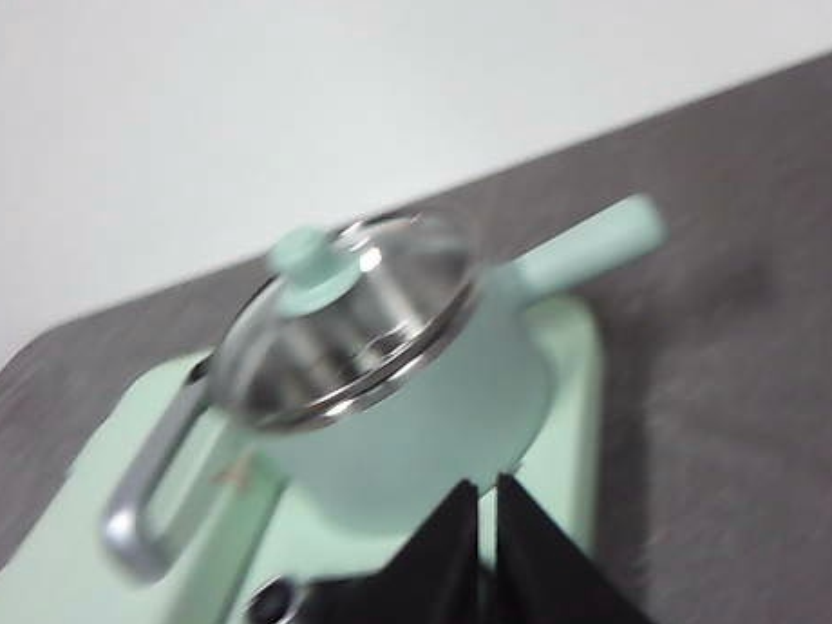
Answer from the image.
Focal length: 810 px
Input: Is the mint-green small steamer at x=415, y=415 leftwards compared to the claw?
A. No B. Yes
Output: B
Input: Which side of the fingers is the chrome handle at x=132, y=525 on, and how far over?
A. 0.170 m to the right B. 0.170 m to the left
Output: B
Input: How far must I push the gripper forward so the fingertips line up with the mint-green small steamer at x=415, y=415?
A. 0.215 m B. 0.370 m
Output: A
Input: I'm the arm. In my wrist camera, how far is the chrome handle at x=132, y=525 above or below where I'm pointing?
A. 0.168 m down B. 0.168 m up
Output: A
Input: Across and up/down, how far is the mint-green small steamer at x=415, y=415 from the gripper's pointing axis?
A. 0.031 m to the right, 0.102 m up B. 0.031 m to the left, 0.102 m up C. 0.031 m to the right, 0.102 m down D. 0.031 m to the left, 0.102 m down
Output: D
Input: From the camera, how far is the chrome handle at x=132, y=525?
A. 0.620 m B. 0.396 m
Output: B
